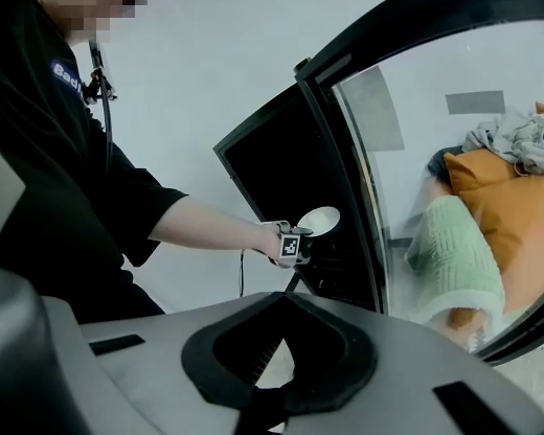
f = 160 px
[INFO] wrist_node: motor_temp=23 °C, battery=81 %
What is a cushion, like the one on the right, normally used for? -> Resting or leaning on comfortably
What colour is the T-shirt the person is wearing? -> Black
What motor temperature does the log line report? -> 23 °C
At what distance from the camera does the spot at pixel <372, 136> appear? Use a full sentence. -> From the viewpoint of this photo, the spot at pixel <372, 136> is 17.8 cm away.
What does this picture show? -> A person in a black T-shirt reaches towards an open dark appliance or cabinet with a device on their hand, while an orange cushion and some fabrics lie to the right.
